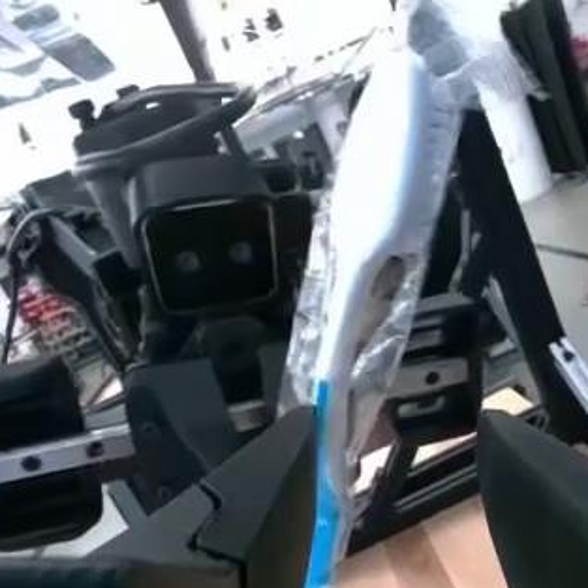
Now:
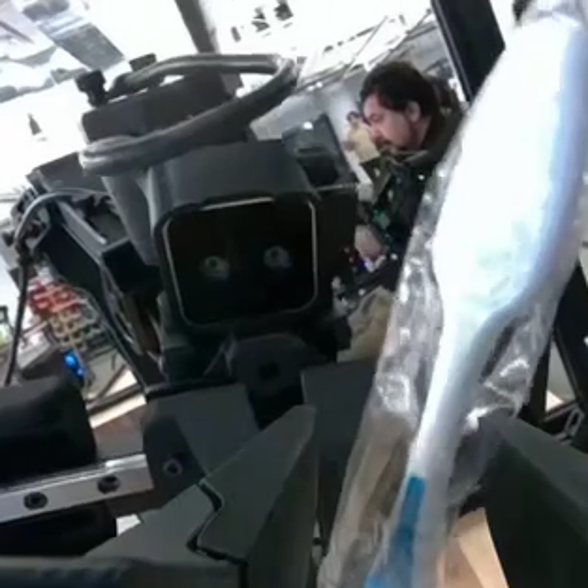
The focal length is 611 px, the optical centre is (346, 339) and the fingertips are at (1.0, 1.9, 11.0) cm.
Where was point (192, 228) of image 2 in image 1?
[167, 225]
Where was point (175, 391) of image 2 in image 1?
[151, 365]
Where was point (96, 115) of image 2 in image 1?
[86, 138]
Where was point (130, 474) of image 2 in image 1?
[114, 440]
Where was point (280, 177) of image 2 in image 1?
[242, 182]
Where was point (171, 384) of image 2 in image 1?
[150, 362]
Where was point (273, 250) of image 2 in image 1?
[237, 246]
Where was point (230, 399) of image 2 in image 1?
[198, 371]
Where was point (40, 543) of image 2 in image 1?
[36, 507]
